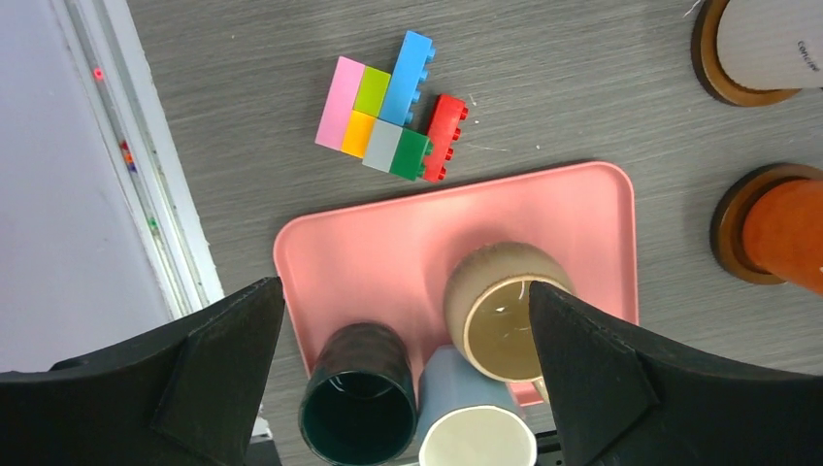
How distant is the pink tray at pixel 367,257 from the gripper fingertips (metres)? 0.220 metres
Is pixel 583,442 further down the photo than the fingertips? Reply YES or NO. YES
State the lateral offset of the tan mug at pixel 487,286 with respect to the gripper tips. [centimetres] 5.5 centimetres to the right
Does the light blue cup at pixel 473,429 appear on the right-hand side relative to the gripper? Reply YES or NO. YES
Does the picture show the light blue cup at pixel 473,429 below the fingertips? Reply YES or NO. YES
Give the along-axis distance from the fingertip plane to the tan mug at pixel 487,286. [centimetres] 7.5 centimetres
